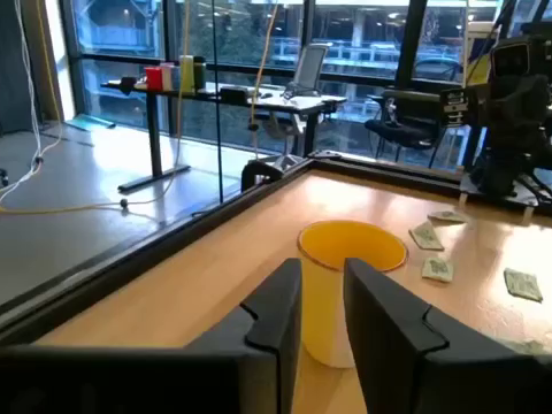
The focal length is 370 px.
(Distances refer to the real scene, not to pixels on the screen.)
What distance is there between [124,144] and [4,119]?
124.2 centimetres

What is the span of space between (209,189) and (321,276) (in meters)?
2.506

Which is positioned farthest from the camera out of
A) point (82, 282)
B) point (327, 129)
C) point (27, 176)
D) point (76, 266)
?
point (327, 129)

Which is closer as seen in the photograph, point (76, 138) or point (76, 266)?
point (76, 266)

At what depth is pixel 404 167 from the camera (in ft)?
2.663

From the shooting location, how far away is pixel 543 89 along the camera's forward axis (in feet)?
1.553

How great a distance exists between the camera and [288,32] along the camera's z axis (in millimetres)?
3187

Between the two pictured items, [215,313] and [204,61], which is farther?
[204,61]

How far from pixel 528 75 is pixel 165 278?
21.34 inches

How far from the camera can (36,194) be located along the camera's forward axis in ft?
7.887

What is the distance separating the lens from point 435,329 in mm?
64

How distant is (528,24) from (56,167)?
315.9 cm

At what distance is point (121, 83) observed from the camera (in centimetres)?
236.6

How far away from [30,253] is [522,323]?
203.3cm

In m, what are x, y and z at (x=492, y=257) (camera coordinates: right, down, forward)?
(0.294, 0.068, 0.500)

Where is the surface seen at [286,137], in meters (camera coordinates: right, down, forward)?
(0.082, -0.531, 2.856)

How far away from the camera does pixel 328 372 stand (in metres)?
0.298

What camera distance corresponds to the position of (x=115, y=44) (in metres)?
3.830

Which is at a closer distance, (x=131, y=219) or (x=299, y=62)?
(x=131, y=219)

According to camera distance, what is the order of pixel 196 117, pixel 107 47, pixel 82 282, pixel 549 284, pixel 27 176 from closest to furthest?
pixel 82 282, pixel 549 284, pixel 27 176, pixel 196 117, pixel 107 47

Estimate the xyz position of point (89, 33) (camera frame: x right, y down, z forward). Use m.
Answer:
(-1.975, -1.827, 3.924)

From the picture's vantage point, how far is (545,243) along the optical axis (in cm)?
54.8

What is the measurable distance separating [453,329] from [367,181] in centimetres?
72.6
